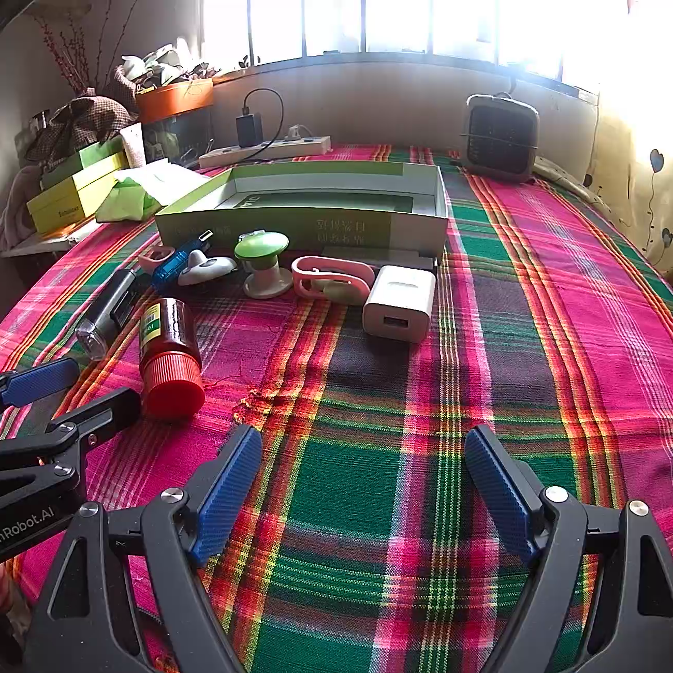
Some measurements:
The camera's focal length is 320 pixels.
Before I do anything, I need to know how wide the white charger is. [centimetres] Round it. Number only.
3
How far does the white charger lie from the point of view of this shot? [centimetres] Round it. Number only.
15
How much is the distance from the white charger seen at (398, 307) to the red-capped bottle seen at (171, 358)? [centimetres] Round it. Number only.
11
